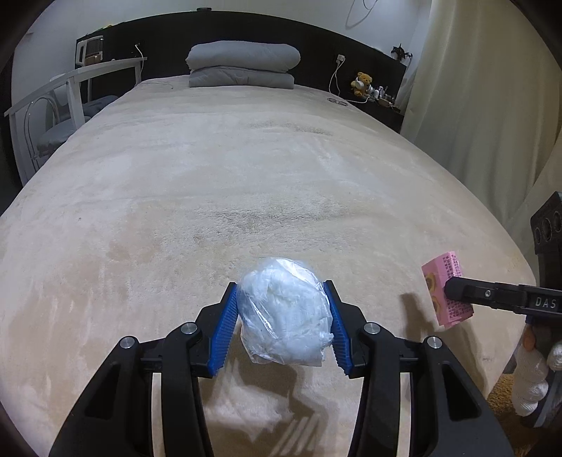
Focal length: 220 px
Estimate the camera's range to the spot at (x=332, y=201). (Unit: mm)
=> 296 millimetres, roughly.
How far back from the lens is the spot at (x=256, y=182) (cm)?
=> The depth is 29.9 centimetres.
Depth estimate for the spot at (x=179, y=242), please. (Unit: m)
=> It's about 0.205 metres away.
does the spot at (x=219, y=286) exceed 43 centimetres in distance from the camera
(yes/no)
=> no
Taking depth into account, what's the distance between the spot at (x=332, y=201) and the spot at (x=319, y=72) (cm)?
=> approx 174.6 centimetres
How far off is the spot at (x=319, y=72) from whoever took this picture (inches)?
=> About 56.3 inches.
